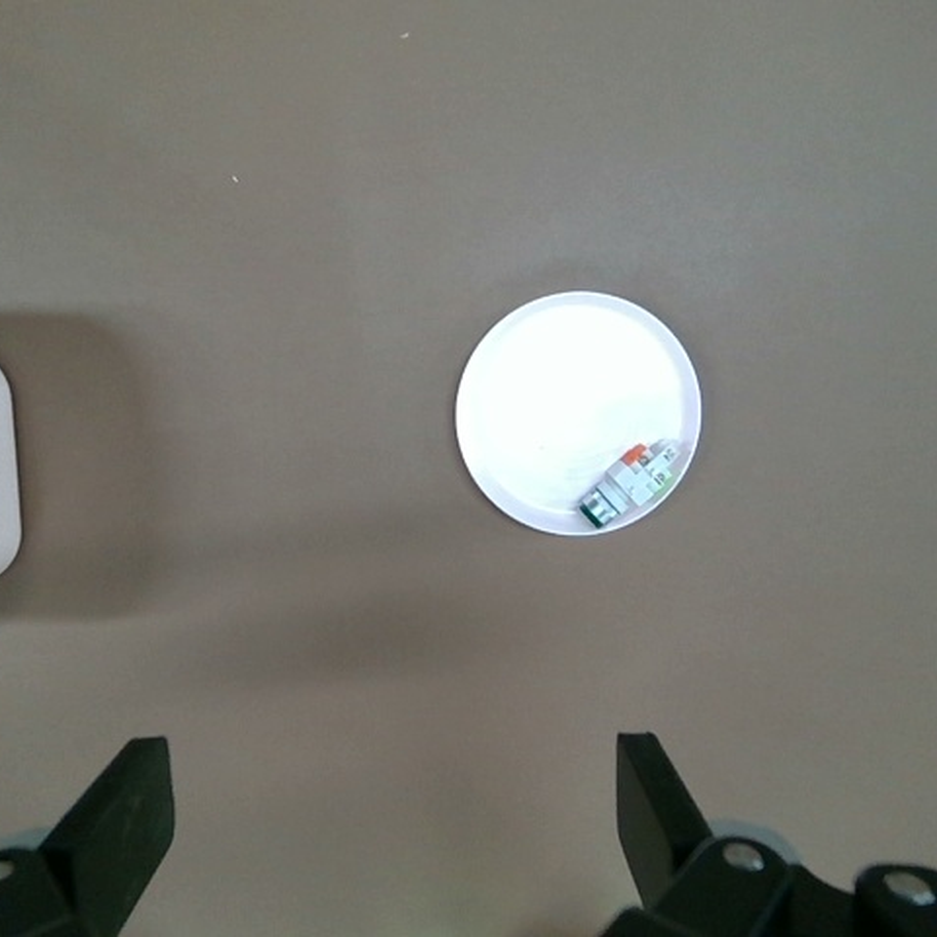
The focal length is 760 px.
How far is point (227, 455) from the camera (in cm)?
61.2
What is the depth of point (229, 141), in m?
0.579
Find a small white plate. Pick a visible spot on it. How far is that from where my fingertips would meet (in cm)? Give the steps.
Where the fingertips would meet: at (394, 746), depth ≈ 16.4 cm
Small white plate: at (580, 379), depth ≈ 58.0 cm
Forward = object depth − fingertip depth = 58.0 − 16.4 = 41.6 cm
Right of the fingertips ≈ 11.6 cm
Down from the fingertips ≈ -13.0 cm
Total distance = √(forward² + right² + down²) = √(41.6² + 11.6² + (-13.0)²) = 45.1 cm
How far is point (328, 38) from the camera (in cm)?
56.4
